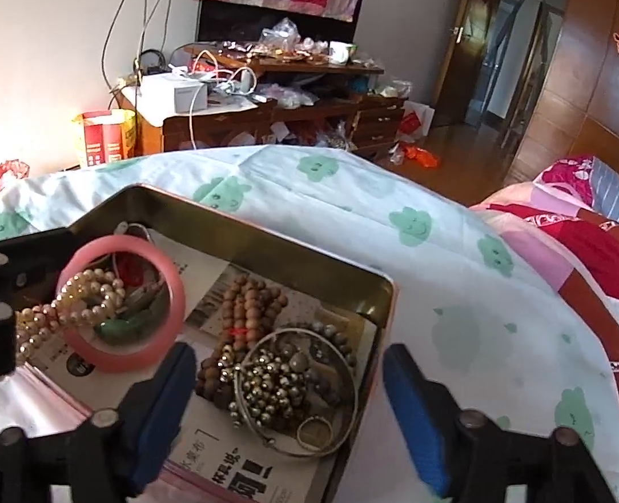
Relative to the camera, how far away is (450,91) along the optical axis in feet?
9.241

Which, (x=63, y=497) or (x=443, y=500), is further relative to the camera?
(x=443, y=500)

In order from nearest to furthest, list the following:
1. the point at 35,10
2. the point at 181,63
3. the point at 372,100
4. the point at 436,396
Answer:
the point at 436,396
the point at 35,10
the point at 181,63
the point at 372,100

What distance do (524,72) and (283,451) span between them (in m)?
5.034

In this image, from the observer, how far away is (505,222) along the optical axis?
51.9 centimetres

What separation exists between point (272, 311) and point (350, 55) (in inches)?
58.07

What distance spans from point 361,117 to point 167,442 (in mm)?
1733

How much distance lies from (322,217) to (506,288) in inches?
7.23

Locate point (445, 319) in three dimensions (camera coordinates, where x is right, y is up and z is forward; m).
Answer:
(0.103, -0.050, 0.248)

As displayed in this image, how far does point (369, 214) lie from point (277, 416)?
0.221 meters

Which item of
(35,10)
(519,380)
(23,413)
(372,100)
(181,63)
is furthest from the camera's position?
(372,100)

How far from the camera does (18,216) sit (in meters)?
0.217

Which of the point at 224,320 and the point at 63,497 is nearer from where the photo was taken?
the point at 63,497

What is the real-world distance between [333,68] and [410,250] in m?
1.202

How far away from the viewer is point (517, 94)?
3673 mm

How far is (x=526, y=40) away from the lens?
330.8 cm

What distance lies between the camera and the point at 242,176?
330 mm

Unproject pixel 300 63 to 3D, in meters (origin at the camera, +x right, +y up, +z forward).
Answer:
(-0.026, 0.708, 1.181)

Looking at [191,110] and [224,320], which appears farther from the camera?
[191,110]

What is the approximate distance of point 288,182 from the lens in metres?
0.341

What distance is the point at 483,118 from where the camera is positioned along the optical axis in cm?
397.6

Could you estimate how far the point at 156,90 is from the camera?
3.055 ft

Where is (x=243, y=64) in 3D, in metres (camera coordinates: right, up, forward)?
(-0.217, 0.647, 1.069)
